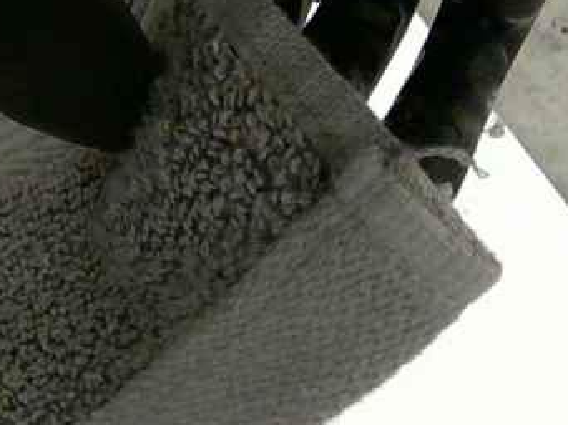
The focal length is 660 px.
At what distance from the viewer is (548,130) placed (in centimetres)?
55.5

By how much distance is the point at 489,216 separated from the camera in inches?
18.06

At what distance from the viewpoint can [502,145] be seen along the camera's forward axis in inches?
21.36

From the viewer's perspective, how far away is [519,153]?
554mm

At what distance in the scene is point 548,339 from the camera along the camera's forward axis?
0.42 metres

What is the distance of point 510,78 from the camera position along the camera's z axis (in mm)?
564
